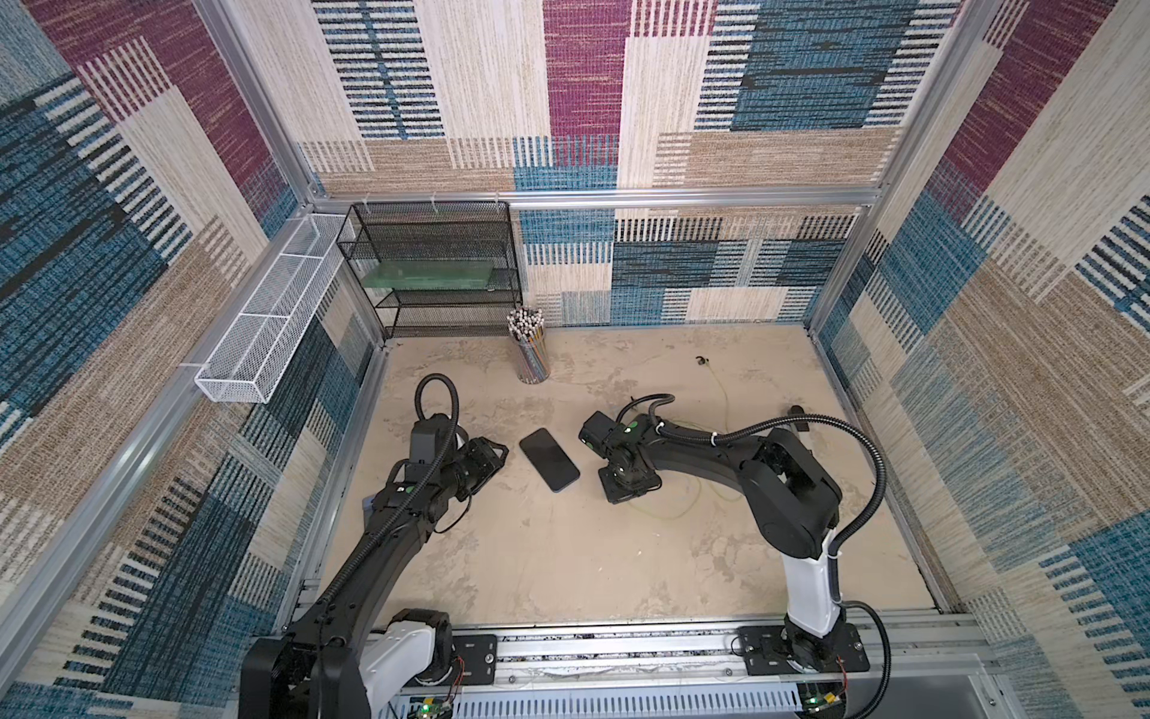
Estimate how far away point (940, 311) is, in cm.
83.5
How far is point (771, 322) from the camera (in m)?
1.276
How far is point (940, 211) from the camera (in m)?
0.827
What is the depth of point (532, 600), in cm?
81.2
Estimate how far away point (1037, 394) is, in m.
0.660
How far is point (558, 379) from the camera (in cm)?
113.5
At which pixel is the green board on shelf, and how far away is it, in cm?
(396, 275), 99.6 cm
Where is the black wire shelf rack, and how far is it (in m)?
(426, 268), 1.075 m
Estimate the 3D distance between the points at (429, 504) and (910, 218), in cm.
102.6
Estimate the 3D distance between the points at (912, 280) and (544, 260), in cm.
78.1
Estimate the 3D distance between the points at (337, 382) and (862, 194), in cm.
124.2
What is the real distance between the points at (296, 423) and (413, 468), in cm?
42.2
